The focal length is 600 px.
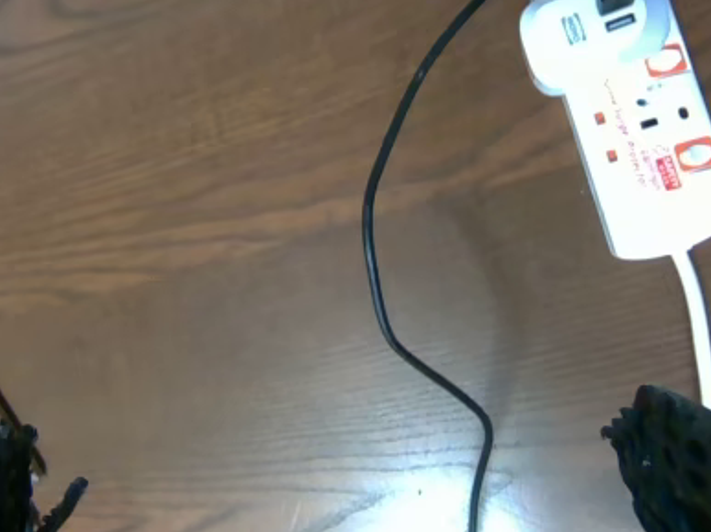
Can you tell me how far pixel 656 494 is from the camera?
0.292 feet

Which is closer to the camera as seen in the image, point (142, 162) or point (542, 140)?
point (542, 140)

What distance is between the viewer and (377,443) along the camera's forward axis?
411mm

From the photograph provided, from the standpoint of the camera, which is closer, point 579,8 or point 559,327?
point 579,8

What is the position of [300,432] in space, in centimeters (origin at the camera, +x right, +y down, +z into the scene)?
(-4.0, 11.7, 42.5)

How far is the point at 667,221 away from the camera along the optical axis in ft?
1.11

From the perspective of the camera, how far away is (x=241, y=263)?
432mm

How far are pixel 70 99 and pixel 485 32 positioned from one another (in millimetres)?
329

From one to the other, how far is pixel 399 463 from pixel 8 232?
375mm

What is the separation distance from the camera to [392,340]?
1.321ft

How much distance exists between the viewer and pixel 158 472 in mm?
457

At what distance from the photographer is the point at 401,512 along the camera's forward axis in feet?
1.34

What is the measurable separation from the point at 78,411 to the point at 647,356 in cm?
41.8

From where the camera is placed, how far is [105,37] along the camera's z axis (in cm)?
45.6

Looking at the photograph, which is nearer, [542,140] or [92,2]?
[542,140]

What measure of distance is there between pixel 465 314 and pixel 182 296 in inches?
8.22

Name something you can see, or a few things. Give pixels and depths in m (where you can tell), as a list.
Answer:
- cable [375, 281]
- strip [634, 114]: 0.341 m

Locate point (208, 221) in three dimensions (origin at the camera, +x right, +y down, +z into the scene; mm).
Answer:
(-110, -34, 438)
